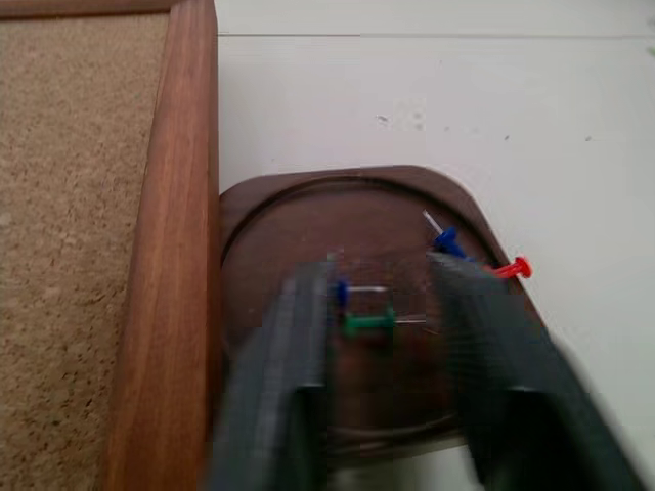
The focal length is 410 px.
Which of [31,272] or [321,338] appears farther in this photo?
[31,272]

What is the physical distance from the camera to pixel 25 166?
11.7 cm

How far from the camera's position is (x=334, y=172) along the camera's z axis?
0.16 meters

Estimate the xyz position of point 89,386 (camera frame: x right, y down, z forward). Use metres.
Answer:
(-0.049, 0.030, 0.085)

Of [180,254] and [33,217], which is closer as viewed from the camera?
[180,254]

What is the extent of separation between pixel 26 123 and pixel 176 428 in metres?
0.12

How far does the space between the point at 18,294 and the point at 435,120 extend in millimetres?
186

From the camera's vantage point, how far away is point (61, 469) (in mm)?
76

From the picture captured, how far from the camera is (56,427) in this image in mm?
81

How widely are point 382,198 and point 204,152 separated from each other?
0.199ft

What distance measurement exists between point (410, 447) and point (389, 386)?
1.2cm

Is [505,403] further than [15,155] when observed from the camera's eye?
No

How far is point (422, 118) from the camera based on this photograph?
0.671 ft

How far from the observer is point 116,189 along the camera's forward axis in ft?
0.37

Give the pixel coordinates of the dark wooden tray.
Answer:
(266, 220)

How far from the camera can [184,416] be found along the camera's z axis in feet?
0.22

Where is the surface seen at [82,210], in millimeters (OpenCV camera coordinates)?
(-65, -10, 108)

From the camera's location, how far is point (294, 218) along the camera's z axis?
0.410 feet
